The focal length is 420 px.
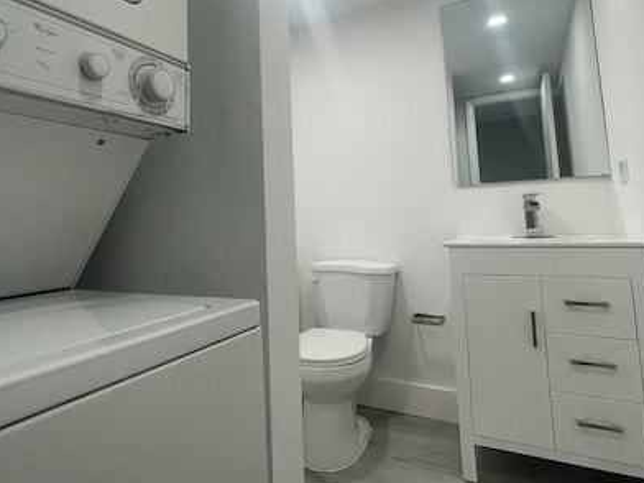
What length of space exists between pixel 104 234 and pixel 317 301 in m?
1.44

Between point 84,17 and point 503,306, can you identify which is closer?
point 84,17

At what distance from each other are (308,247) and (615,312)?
150 cm

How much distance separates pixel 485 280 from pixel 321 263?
87cm

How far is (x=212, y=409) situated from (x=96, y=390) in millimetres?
184

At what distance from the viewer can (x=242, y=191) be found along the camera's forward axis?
33.8 inches

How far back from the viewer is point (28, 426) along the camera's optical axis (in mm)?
348

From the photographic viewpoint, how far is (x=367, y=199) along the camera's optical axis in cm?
244

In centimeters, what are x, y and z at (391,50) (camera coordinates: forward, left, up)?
(232, -39, 110)

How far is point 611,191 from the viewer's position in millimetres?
2005

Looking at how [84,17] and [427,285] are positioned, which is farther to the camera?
[427,285]

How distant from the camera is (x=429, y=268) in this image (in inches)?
91.0

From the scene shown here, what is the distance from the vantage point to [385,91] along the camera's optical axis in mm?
2351

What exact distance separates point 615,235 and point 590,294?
52 centimetres

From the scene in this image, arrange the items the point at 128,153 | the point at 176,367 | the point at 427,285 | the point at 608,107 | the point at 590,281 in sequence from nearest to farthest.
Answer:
1. the point at 176,367
2. the point at 128,153
3. the point at 590,281
4. the point at 608,107
5. the point at 427,285

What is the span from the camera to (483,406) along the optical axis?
178 centimetres

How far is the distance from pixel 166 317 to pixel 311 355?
126 centimetres

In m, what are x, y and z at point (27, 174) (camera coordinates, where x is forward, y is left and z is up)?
(0.63, 0.47, 0.11)

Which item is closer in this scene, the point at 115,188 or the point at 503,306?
the point at 115,188

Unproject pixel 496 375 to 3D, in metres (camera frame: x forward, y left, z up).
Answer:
(1.75, -0.64, -0.48)

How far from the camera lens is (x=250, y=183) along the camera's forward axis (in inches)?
33.5

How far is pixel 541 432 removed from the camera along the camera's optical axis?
171cm

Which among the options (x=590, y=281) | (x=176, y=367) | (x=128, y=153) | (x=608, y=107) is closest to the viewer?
(x=176, y=367)
